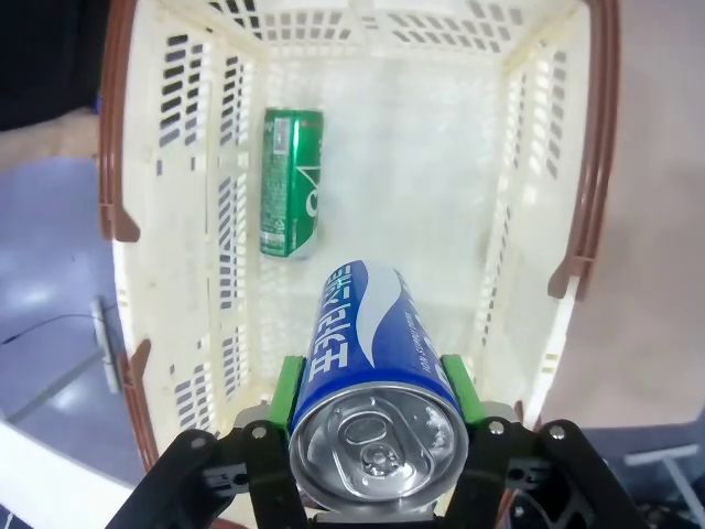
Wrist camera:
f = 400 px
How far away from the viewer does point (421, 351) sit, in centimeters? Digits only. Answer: 12
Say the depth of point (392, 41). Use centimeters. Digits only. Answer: 27
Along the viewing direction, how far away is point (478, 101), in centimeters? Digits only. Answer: 32
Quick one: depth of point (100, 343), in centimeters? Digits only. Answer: 158
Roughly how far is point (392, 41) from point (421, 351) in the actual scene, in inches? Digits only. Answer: 10
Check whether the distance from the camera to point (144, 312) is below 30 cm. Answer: Yep.
